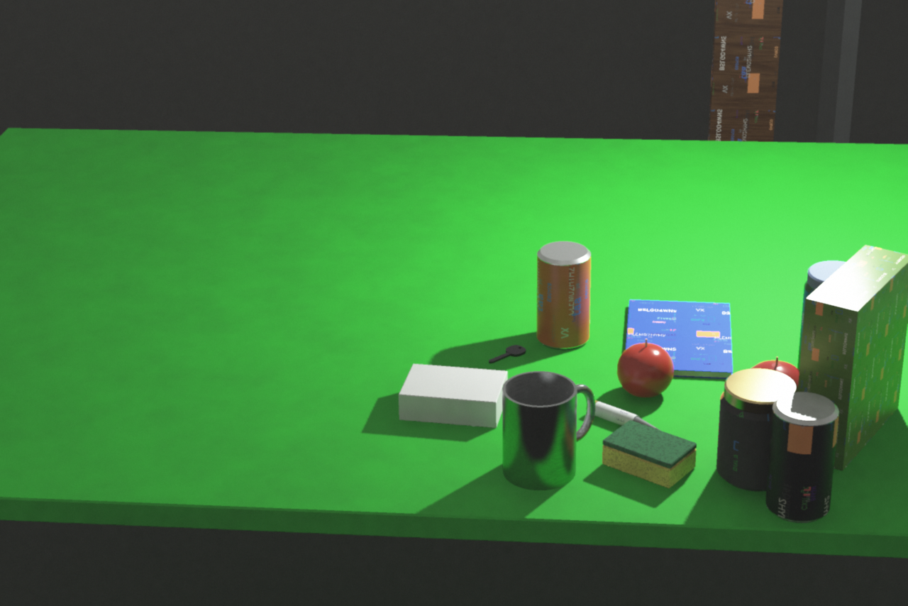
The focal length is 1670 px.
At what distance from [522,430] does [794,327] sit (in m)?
0.519

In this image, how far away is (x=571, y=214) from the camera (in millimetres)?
2465

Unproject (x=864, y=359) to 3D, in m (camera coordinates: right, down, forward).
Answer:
(0.437, 0.060, 1.783)

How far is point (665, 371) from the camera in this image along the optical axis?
6.354ft

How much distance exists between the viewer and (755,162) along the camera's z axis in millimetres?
2640

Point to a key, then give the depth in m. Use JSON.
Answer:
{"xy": [509, 352], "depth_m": 2.068}

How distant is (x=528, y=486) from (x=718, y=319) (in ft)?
1.500

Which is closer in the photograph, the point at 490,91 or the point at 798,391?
the point at 798,391

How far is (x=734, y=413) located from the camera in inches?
68.83

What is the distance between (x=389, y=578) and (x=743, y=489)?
4.079 ft

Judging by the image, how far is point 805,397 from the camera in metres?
1.713

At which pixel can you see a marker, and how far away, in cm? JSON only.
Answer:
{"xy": [617, 414], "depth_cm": 190.3}

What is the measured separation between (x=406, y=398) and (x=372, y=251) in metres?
0.483

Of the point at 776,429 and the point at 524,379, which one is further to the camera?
the point at 524,379

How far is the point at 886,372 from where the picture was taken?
6.105ft

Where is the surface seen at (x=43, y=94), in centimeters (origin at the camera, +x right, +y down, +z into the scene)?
(-130.4, -66.4, 532.2)

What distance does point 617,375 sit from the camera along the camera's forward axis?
6.437 feet

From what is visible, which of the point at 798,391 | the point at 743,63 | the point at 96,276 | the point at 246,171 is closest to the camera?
the point at 798,391

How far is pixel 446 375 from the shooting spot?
195.3cm
